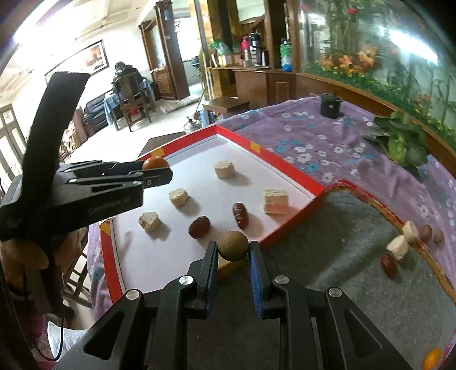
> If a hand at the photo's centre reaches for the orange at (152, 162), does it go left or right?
left
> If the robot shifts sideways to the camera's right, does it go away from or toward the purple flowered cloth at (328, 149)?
toward
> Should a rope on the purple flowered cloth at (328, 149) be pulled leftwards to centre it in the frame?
yes
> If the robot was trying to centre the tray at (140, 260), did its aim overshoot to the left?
no
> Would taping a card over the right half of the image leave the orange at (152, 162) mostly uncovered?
yes
